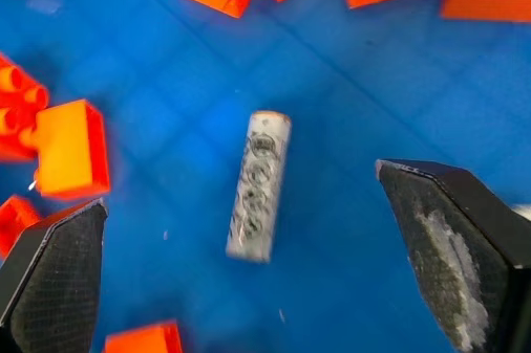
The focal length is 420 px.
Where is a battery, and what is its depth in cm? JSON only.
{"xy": [256, 185], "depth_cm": 13.0}
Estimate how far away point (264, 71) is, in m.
0.151
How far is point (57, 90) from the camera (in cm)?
15.9
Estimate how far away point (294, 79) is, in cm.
14.9
